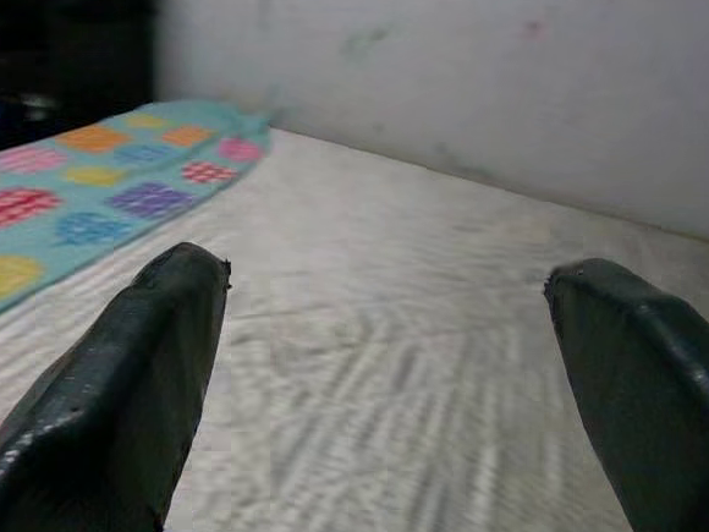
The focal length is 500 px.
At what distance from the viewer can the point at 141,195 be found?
3.176ft

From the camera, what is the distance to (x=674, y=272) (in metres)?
1.019

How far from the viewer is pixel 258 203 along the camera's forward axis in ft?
3.323

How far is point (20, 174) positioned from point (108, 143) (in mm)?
217

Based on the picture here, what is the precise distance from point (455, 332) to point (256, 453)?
35.3 centimetres

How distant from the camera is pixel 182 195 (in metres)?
0.994

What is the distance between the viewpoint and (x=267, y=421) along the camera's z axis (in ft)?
1.869

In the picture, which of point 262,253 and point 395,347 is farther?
point 262,253

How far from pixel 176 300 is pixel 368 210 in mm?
995

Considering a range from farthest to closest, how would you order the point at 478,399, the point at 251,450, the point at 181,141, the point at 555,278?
1. the point at 181,141
2. the point at 478,399
3. the point at 251,450
4. the point at 555,278

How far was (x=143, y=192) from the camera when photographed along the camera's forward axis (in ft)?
3.213

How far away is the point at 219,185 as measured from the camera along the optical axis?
105.5cm

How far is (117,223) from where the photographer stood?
87.2cm

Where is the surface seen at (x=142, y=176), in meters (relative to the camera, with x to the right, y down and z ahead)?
(-0.441, -0.186, 1.033)

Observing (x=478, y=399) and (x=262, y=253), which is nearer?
(x=478, y=399)

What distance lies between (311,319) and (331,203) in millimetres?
392

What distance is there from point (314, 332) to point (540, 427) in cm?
31.5

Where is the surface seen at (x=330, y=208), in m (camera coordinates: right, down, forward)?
(-0.050, -0.120, 1.045)

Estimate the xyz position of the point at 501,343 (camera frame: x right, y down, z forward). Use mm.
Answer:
(219, 114, 753)

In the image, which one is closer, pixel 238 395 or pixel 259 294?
pixel 238 395

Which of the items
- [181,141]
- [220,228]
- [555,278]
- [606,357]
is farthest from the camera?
[181,141]

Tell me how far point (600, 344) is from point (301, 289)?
28.23 inches

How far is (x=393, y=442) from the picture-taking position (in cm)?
57.1
